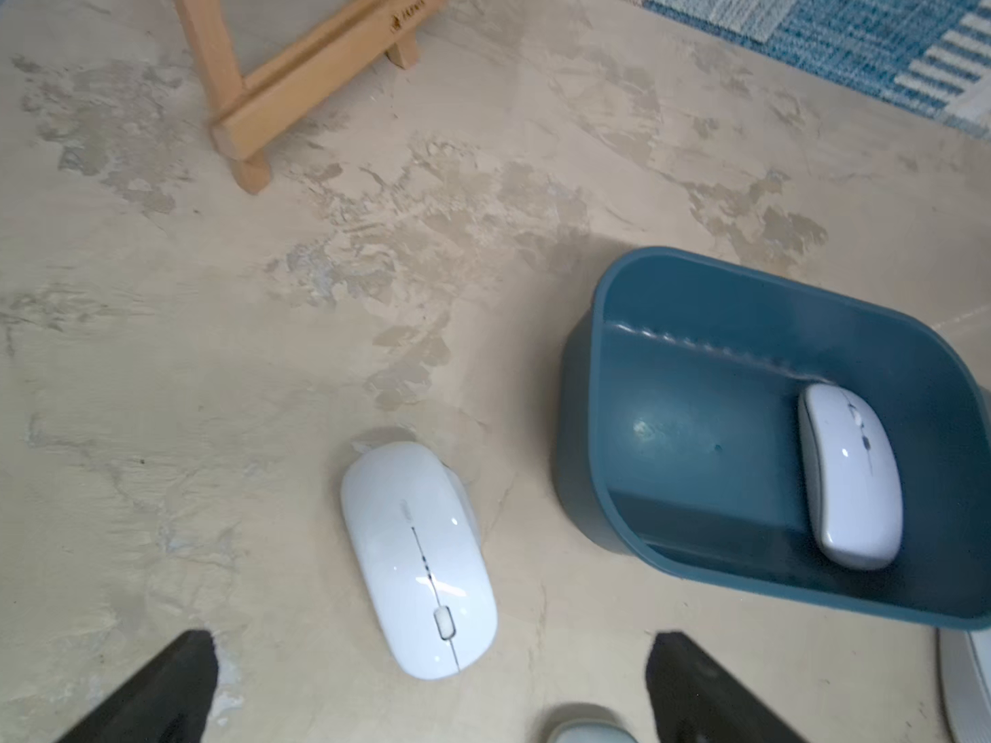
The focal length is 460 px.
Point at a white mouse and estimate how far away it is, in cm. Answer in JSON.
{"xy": [850, 469], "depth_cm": 27.6}
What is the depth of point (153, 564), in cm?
21.9
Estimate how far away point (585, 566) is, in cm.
25.9
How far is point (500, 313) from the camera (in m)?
0.295
